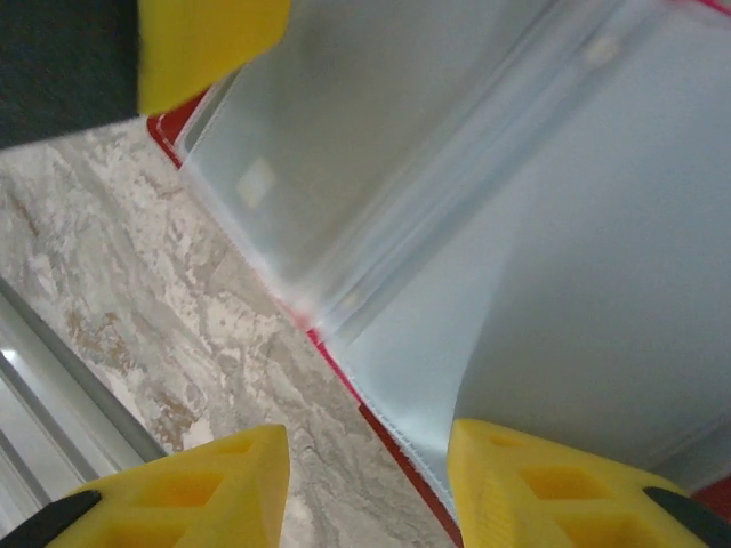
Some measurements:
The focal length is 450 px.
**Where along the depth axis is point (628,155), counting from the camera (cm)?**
7.9

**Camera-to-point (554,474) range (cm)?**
7.2

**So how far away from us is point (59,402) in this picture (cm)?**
17.2

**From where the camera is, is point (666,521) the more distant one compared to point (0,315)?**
no

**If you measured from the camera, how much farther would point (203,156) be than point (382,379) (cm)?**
2.2

